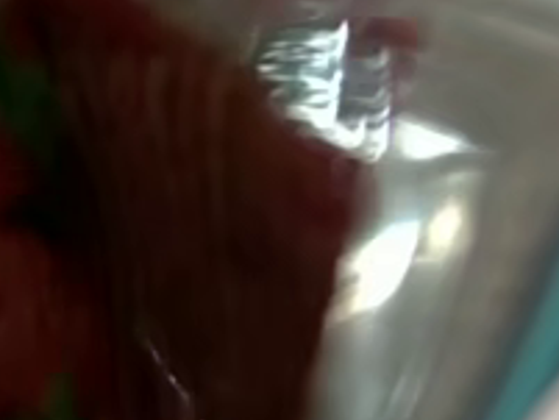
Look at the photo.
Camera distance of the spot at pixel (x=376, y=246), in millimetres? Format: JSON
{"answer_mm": 268}

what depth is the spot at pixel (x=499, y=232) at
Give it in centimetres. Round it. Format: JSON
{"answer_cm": 28}

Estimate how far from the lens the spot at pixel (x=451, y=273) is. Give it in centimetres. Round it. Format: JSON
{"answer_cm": 27}

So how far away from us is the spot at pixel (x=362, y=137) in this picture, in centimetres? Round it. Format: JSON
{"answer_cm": 27}

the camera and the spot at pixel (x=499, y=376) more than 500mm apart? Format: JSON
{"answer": false}

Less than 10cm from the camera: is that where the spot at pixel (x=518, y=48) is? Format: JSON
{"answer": false}

